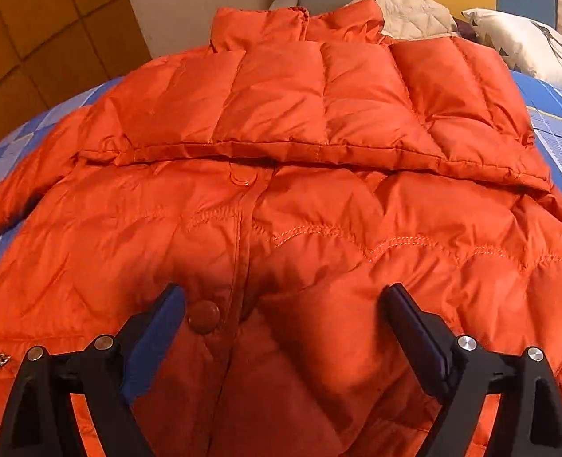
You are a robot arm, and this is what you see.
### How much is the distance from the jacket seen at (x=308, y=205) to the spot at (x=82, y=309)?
148 millimeters.

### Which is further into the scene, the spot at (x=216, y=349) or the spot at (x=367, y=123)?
The spot at (x=367, y=123).

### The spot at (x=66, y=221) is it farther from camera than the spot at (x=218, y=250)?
Yes.

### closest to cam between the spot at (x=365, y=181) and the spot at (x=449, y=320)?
The spot at (x=449, y=320).

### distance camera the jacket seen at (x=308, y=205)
135 millimeters.

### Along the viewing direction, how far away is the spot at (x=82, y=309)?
128 millimeters.

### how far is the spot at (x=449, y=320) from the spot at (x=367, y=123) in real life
119 millimeters.

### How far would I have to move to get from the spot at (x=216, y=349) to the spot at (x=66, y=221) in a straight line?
152 millimeters.

